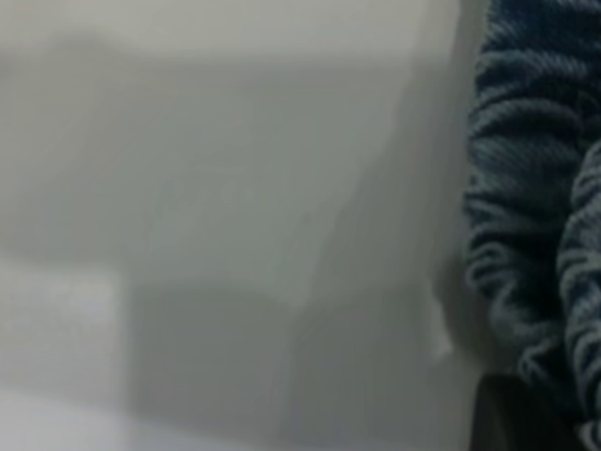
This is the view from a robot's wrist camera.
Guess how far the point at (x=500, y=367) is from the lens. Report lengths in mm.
Approximately 158 millimetres.

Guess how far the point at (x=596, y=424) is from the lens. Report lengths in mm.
Approximately 108 millimetres.

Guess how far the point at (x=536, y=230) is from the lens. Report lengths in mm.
Approximately 126 millimetres.

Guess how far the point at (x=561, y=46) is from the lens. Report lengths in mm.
Approximately 130 millimetres.

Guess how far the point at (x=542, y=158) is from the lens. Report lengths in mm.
Approximately 128 millimetres.

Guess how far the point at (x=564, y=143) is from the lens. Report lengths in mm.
Approximately 128 millimetres.

